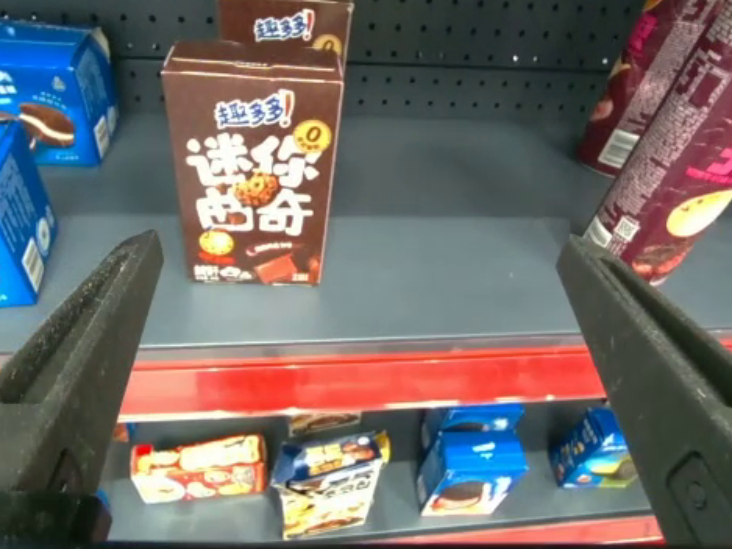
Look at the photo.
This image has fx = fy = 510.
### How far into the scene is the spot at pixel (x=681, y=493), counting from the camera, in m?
Approximately 0.085 m.

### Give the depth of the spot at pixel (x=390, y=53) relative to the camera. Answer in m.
Approximately 0.499 m.

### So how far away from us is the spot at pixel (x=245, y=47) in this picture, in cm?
Approximately 27.0 cm.

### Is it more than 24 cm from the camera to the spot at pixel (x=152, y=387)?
Yep.

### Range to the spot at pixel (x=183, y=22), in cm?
Approximately 43.7 cm.

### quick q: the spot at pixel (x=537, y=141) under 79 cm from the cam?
Yep.

